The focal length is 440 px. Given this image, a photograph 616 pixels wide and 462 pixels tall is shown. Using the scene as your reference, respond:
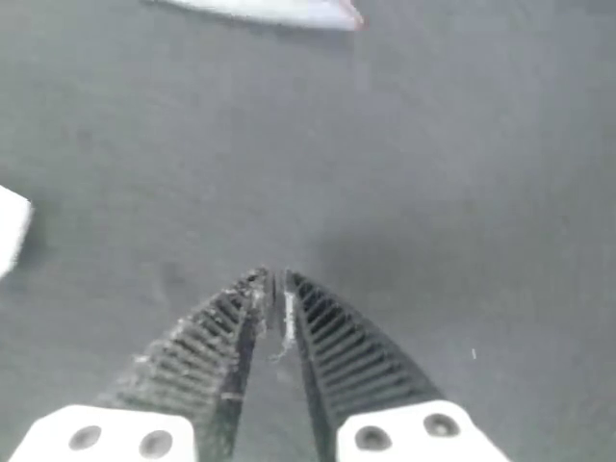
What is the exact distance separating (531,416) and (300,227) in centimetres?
12.2

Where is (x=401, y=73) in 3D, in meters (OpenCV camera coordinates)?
(0.027, -0.042, 0.121)

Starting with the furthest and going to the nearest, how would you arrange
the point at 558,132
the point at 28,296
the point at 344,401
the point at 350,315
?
1. the point at 28,296
2. the point at 558,132
3. the point at 350,315
4. the point at 344,401

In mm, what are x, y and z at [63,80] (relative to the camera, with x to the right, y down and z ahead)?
(-67, -40, 123)

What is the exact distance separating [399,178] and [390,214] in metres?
0.01

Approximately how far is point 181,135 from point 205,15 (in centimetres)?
3.3

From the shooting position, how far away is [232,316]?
10.7 centimetres

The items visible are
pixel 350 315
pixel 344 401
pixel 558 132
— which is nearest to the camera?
pixel 344 401

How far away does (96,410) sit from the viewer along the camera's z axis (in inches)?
3.02

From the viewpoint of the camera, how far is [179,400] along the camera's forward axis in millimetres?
82

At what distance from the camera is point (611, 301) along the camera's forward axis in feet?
0.50

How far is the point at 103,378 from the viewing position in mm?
167

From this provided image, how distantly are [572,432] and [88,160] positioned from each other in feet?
0.68

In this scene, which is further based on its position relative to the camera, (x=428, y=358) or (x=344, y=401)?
(x=428, y=358)

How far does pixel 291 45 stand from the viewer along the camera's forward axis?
0.12m

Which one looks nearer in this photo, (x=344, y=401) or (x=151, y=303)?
(x=344, y=401)

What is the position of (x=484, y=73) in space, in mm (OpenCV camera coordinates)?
(50, -41, 121)

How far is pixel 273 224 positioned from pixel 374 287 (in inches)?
1.63

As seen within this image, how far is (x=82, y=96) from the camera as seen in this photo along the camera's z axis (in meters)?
0.12

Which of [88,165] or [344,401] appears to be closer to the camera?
[344,401]

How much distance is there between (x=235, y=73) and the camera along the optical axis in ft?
0.40

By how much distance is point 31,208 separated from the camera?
0.456 feet

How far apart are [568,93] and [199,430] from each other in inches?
4.95
